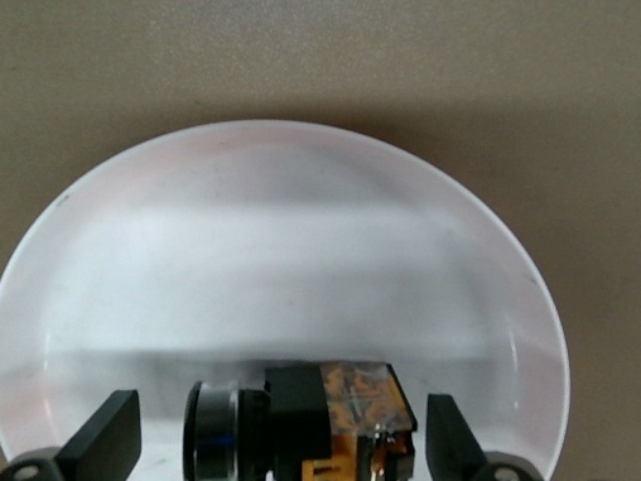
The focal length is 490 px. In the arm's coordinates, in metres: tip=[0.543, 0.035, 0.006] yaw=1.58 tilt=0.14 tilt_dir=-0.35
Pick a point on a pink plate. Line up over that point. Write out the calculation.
Pink plate: at (279, 240)
Where the gripper would land: (287, 405)
Offset right in the image ≈ -0.001 m
Offset up in the image ≈ 0.056 m
Image right, in the arm's axes = (cos(yaw), sin(yaw)) = (cos(1.58), sin(1.58)) = (-0.009, 1.000)
Image up, in the arm's axes = (-sin(yaw), cos(yaw)) = (-1.000, -0.009)
Move = offset right × image right + offset up × image up = -0.001 × (-0.009, 1.000) + 0.056 × (-1.000, -0.009) = (-0.056, -0.002) m
New position = tip + move = (0.543, 0.035) + (-0.056, -0.002) = (0.487, 0.033) m
Length of the move = √((-0.056)² + (-0.002)²) = 0.056 m
Lined up to begin with (within 0.02 m)? 0.056 ≥ 0.02, so no
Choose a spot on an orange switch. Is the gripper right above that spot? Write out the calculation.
Orange switch: at (321, 438)
Where the gripper would land: (287, 405)
Offset right in the image ≈ 0.012 m
Offset up in the image ≈ 0.006 m (measured in the arm's xy plane; from this camera angle, the point appears below the landing spot)
Image right, in the arm's axes = (cos(yaw), sin(yaw)) = (cos(1.58), sin(1.58)) = (-0.009, 1.000)
Image up, in the arm's axes = (-sin(yaw), cos(yaw)) = (-1.000, -0.009)
Move = offset right × image right + offset up × image up = 0.012 × (-0.009, 1.000) + 0.006 × (-1.000, -0.009) = (-0.006, 0.012) m
New position = tip + move = (0.543, 0.035) + (-0.006, 0.012) = (0.537, 0.047) m
Length of the move = √((-0.006)² + 0.012²) = 0.013 m
Lined up (within 0.02 m)? 0.013 < 0.02, so yes
